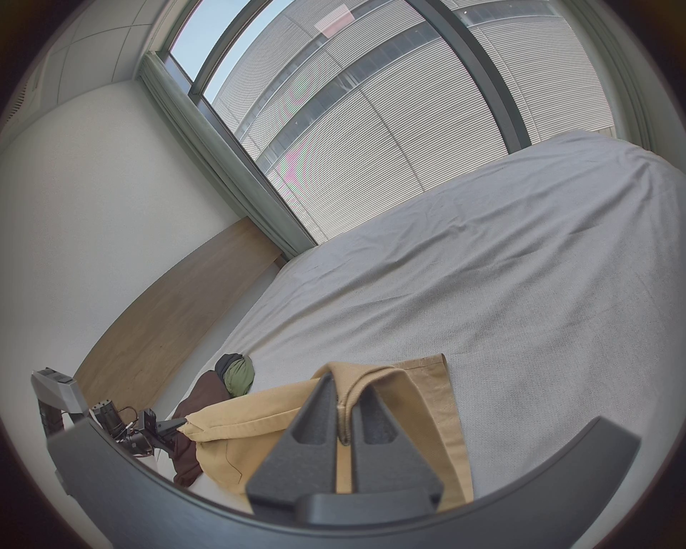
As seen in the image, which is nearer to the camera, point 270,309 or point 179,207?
point 270,309

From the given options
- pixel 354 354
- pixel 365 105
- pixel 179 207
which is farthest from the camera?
pixel 179 207

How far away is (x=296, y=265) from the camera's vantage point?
3.772ft

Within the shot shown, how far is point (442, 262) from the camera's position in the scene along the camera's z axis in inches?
13.91

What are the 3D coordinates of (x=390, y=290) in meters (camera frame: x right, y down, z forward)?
(0.103, 0.034, 0.390)

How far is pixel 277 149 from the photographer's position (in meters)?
1.021

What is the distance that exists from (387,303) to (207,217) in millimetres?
1321

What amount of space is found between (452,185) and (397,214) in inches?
10.44

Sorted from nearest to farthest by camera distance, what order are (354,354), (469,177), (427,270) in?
(354,354)
(427,270)
(469,177)

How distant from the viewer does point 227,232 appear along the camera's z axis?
3.625 ft

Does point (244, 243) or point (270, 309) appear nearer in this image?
point (270, 309)

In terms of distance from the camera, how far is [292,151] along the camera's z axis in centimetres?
99.3

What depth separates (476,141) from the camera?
2.227ft

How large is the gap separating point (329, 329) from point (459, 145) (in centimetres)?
104.3

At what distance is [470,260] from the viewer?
0.988 ft

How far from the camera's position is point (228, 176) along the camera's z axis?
103.8cm

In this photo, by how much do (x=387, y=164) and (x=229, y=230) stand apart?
3.526 ft

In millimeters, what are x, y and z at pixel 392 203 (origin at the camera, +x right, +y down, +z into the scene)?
(296, -416, 1029)

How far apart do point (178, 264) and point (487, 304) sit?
1267 millimetres

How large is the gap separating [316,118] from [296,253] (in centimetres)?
89.2

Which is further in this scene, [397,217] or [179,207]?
[179,207]

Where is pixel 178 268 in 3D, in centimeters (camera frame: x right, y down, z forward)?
(-90.1, -3.7, 81.5)

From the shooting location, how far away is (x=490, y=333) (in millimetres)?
190
